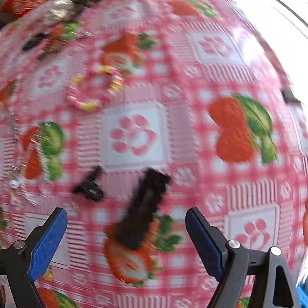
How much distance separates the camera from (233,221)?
15.1 centimetres

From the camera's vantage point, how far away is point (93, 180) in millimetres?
162

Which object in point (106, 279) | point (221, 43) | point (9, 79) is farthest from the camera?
point (9, 79)

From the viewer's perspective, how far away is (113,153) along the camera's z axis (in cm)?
17.3

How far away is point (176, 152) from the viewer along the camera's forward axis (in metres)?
0.168

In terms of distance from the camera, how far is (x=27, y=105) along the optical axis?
0.661ft

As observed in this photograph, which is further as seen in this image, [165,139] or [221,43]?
[221,43]

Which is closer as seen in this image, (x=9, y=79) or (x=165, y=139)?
(x=165, y=139)

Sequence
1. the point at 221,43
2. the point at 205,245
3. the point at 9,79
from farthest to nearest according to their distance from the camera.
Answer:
the point at 9,79 → the point at 221,43 → the point at 205,245

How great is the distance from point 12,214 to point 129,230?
0.619 ft

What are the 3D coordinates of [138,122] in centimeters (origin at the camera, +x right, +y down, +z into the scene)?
(-1.6, -3.3, 17.7)

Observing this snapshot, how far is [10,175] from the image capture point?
0.182 metres

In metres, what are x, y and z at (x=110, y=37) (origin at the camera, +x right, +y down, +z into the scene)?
(-0.057, -0.183, 0.209)

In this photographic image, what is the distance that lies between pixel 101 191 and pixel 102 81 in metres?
0.136

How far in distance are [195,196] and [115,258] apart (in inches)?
4.27

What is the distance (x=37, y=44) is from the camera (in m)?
0.234

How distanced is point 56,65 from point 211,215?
0.983 feet

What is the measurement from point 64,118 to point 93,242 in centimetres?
15.5

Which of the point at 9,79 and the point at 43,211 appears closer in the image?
the point at 43,211

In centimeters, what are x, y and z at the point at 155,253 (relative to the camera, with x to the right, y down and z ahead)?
(0.5, 10.1, 15.0)

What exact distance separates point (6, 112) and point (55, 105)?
126mm

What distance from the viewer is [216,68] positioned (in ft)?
0.602

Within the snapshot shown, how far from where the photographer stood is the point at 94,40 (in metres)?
0.212
